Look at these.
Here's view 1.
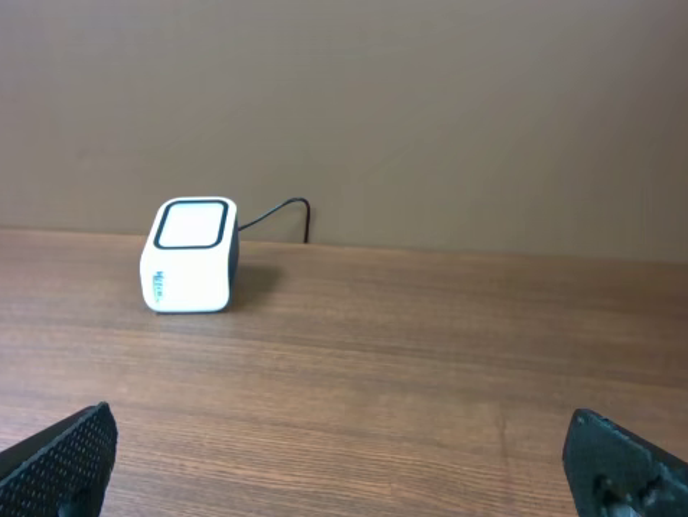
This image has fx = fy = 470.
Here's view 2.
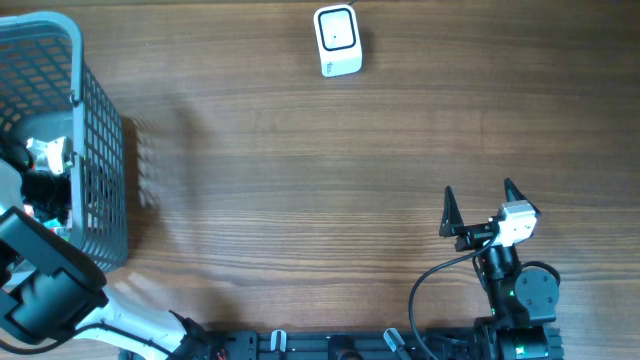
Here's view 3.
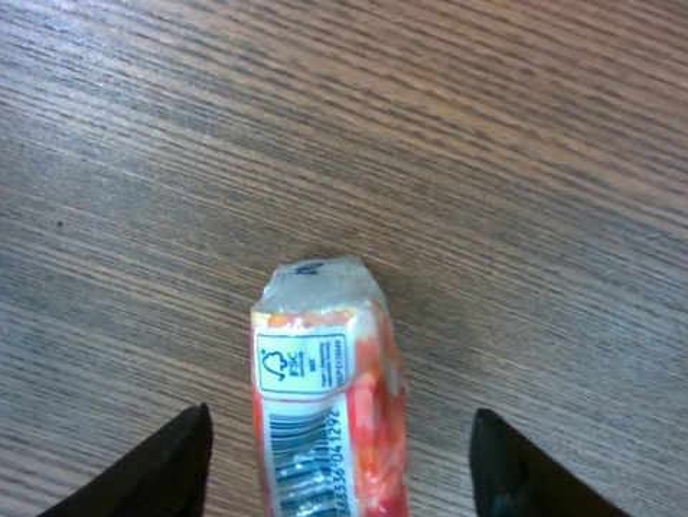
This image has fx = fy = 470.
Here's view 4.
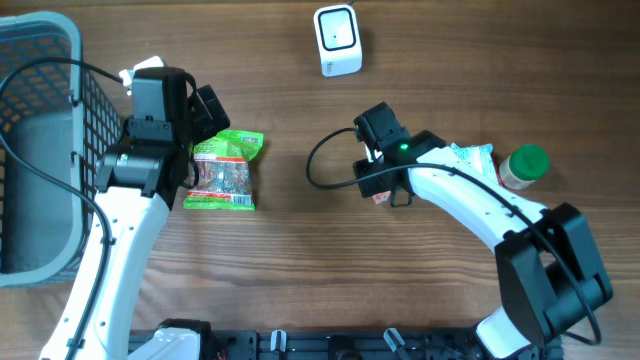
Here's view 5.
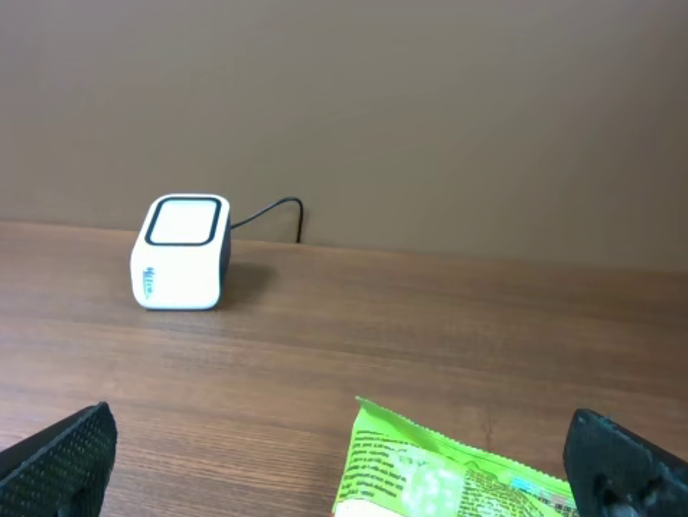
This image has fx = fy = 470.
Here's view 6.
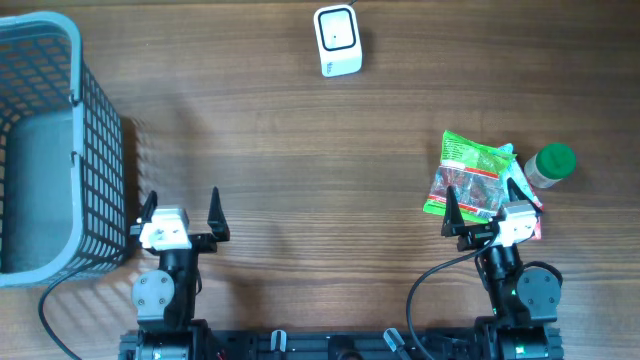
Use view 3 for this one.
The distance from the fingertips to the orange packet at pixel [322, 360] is 2 cm.
